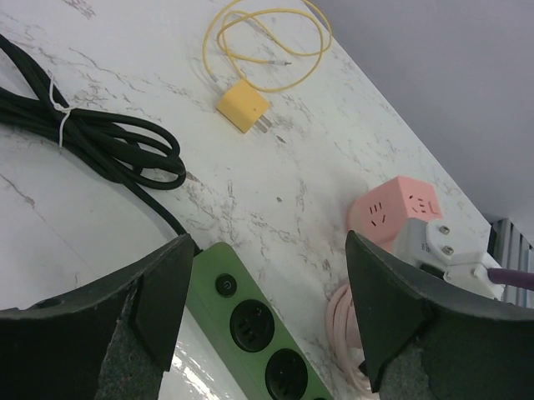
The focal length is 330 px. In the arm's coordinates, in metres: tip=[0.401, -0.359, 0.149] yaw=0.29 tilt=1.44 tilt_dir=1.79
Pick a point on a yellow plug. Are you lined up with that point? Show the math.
Yellow plug: at (242, 104)
Where the gripper would land if lowered straight down: (196, 295)
Offset right in the picture ≈ 0.023 m
Offset up in the picture ≈ 0.196 m
Picture right, in the arm's axes = (cos(yaw), sin(yaw)) = (cos(0.29), sin(0.29)) = (0.958, 0.286)
Picture up, in the arm's axes = (-sin(yaw), cos(yaw)) = (-0.286, 0.958)
Move = offset right · picture right + offset up · picture up = 0.023 · (0.958, 0.286) + 0.196 · (-0.286, 0.958) = (-0.034, 0.194) m
New position = tip + move = (0.401, -0.359) + (-0.034, 0.194) = (0.367, -0.165) m
Length of the move = √((-0.034)² + 0.194²) = 0.197 m
Lined up (within 0.02 m)? 0.197 ≥ 0.02, so no
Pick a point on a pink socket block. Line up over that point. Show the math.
Pink socket block: at (379, 214)
Where the gripper would land if lowered straight down: (196, 295)
Offset right in the picture ≈ 0.172 m
Offset up in the picture ≈ 0.099 m
Picture right, in the arm's axes = (cos(yaw), sin(yaw)) = (cos(0.29), sin(0.29)) = (0.958, 0.286)
Picture up, in the arm's axes = (-sin(yaw), cos(yaw)) = (-0.286, 0.958)
Move = offset right · picture right + offset up · picture up = 0.172 · (0.958, 0.286) + 0.099 · (-0.286, 0.958) = (0.136, 0.144) m
New position = tip + move = (0.401, -0.359) + (0.136, 0.144) = (0.537, -0.215) m
Length of the move = √(0.136² + 0.144²) = 0.198 m
Already lined up (within 0.02 m)? 0.198 ≥ 0.02, so no
